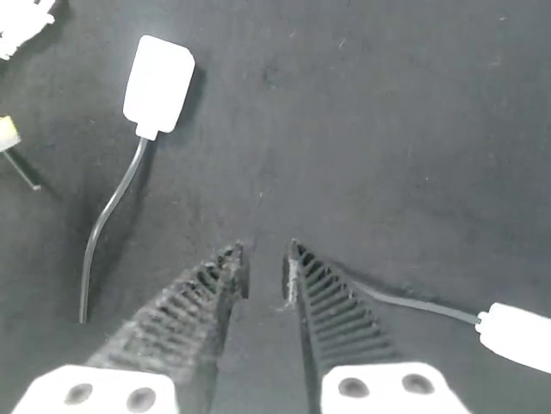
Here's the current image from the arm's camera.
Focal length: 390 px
Question: Estimate the camera's range to the spot at (466,291). Measure in centimetres.
Answer: 25.5

Question: whether the spot at (376,157) is farther from the viewer than the spot at (343,297)
Answer: yes

Question: So how far away from us is the spot at (71,303) in this picture? Measure in centimetres.
Answer: 24.4

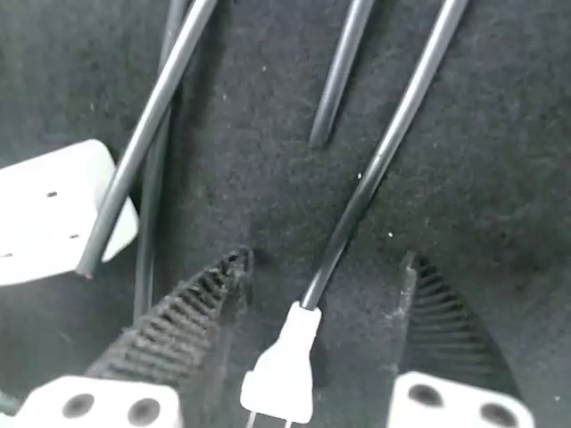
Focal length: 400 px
Question: Estimate the camera's range to the spot at (384,140). Measure in centimetres.
Answer: 10.3

Question: whether the spot at (28,413) is farther from the viewer than the spot at (255,264)
Answer: no

Question: So how far away from us is the spot at (522,109) in this picture? Measure in centimetres.
Answer: 9.7

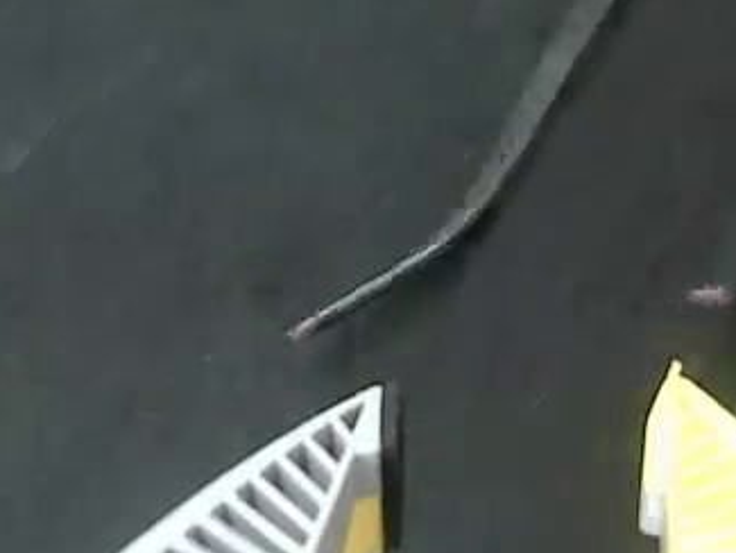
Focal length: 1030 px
Question: Estimate the camera's range to the spot at (250,424). Measure in centimetres.
Answer: 19.8

Question: whether the spot at (109,114) is farther from the viewer than the spot at (370,542)
Answer: yes

Question: So how far away from us is the spot at (118,368) in this picture? Measure in centimetres.
Answer: 20.4

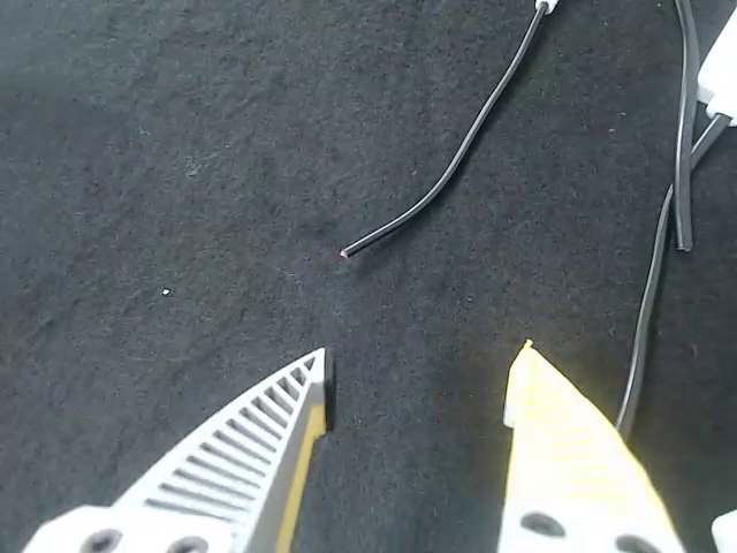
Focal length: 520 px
Question: Estimate the camera's range to the spot at (472,256). Measure in centimetres.
Answer: 18.4

Question: whether the spot at (67,303) is farther from the viewer than the spot at (392,415)
Answer: yes

Question: So how far away from us is the spot at (199,172) in this picture? Measure in centimetres.
Answer: 21.2

